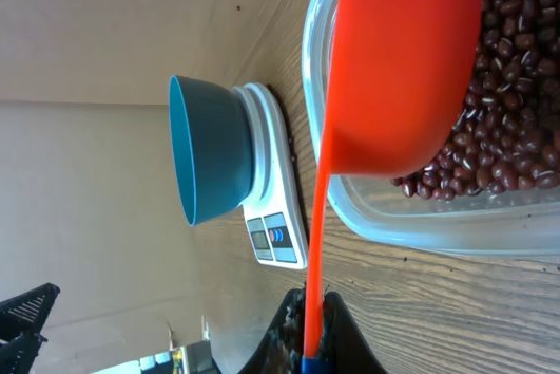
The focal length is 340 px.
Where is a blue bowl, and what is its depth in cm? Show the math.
Position in the image: (211, 137)
Opposite edges: (204, 82), (220, 214)
Apparent size = √((220 - 204)² + (214 - 82)²) = 133 px
Actual size ≈ 13.5 cm
Distance from the camera = focal length × actual size / apparent size = 340 × 13.5 / 133 = 34.5 cm
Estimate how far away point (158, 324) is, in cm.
106.2
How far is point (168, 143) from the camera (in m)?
1.084
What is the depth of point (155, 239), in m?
1.066
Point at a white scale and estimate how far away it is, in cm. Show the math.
Position in the image: (272, 211)
Opposite edges: (248, 83), (282, 266)
Apparent size = √((282 - 248)² + (266 - 83)²) = 186 px
Actual size ≈ 21.1 cm
Distance from the camera = focal length × actual size / apparent size = 340 × 21.1 / 186 = 38.6 cm
